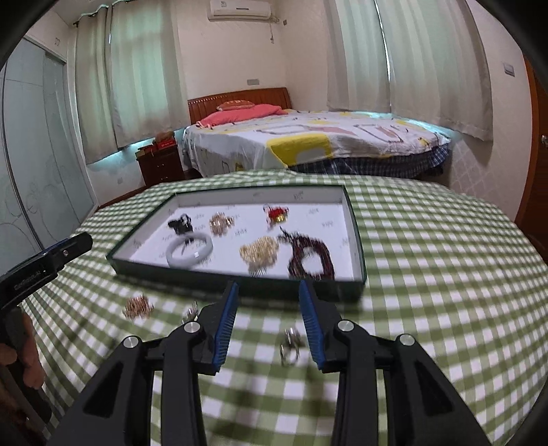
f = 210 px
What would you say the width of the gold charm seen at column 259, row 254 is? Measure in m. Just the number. 0.044
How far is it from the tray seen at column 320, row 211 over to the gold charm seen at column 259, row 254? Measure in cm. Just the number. 14.2
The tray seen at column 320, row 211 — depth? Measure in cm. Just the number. 32.6
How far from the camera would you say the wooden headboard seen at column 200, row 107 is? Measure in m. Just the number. 2.070
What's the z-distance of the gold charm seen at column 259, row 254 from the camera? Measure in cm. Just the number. 23.7
